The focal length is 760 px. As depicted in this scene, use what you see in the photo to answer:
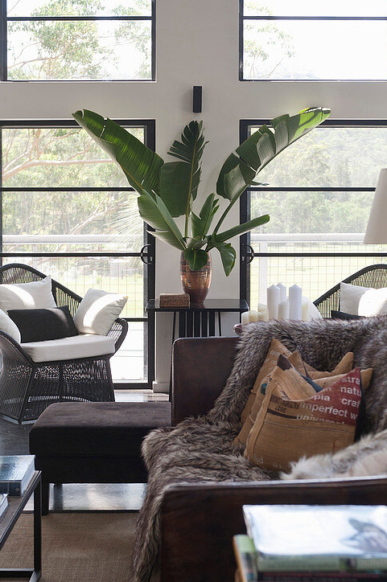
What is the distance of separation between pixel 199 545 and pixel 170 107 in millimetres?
5011

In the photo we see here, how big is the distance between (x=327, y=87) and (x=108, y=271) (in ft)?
7.34

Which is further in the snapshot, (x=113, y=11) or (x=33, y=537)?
(x=113, y=11)

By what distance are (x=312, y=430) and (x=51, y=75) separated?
4.65 m

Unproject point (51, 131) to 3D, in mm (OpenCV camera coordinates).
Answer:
(-1117, -1250, 6144)

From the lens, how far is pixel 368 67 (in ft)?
19.8

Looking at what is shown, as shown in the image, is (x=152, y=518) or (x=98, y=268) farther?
(x=98, y=268)

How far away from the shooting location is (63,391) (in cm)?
513

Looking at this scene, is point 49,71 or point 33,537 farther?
point 49,71

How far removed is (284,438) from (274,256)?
3.94 m

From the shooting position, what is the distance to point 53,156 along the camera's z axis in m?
6.15

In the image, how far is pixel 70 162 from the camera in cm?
615

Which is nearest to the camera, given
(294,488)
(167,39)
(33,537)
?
(294,488)

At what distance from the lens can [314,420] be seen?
2233mm

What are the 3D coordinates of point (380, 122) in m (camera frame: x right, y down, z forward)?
(1.47, -1.32, 6.02)

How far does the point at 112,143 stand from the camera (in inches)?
214

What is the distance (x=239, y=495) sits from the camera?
1294 millimetres

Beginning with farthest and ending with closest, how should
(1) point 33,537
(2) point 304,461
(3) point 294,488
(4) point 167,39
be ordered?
1. (4) point 167,39
2. (1) point 33,537
3. (2) point 304,461
4. (3) point 294,488

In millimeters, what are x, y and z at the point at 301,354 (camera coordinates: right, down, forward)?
(395, 234, 2762)

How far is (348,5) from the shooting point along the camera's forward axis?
6070mm

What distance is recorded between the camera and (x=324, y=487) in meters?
1.28

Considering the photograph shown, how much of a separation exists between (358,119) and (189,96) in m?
1.32

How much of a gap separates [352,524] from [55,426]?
214 centimetres
